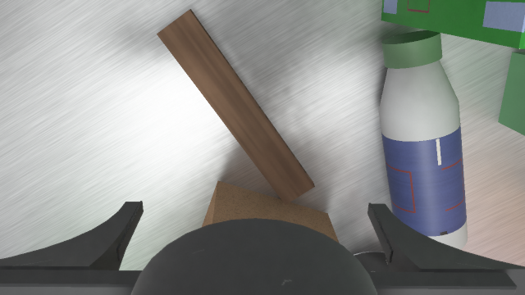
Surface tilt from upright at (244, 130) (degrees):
90 deg
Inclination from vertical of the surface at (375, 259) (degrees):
0 deg
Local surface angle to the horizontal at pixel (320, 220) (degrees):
90 deg
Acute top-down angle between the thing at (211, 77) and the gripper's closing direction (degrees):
55 deg
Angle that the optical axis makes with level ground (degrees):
69 deg
